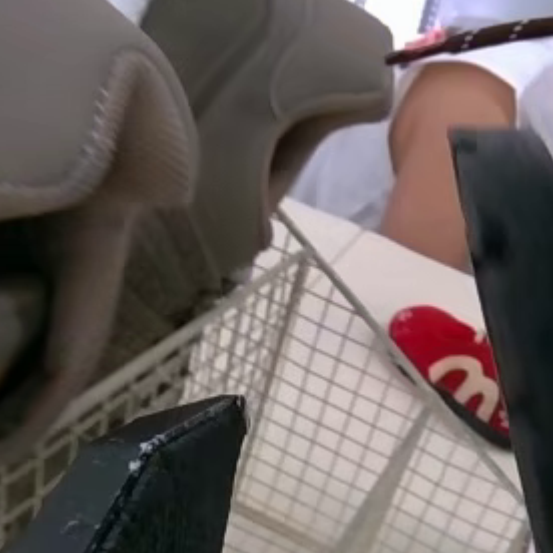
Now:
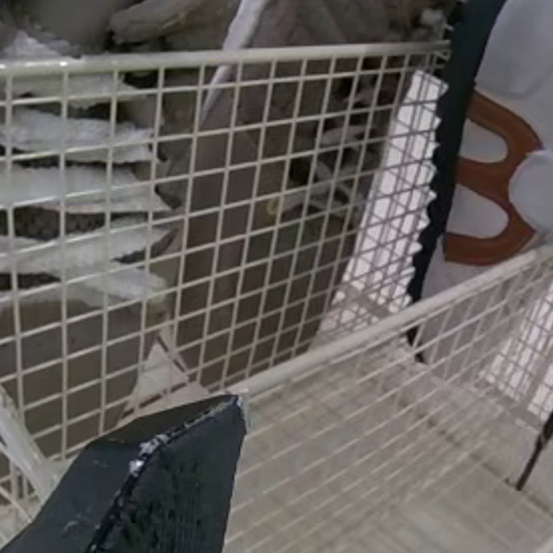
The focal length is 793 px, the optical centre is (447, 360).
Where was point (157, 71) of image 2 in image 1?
out of view
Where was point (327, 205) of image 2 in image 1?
hidden
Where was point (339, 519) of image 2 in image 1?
out of view
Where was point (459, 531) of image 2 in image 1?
out of view
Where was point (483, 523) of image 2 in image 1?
out of view
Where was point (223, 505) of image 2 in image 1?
on the gripper
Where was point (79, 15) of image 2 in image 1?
out of view
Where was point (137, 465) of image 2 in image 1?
on the gripper
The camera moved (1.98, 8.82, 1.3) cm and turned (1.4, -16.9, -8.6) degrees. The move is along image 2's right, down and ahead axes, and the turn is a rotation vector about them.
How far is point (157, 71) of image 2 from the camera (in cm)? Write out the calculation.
Same point in image 1: out of view, so can't triangulate
Depth by eye ≈ 19.0 cm
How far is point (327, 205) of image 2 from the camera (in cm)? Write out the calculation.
Same point in image 1: hidden, so can't triangulate
Depth by eye ≈ 29.8 cm
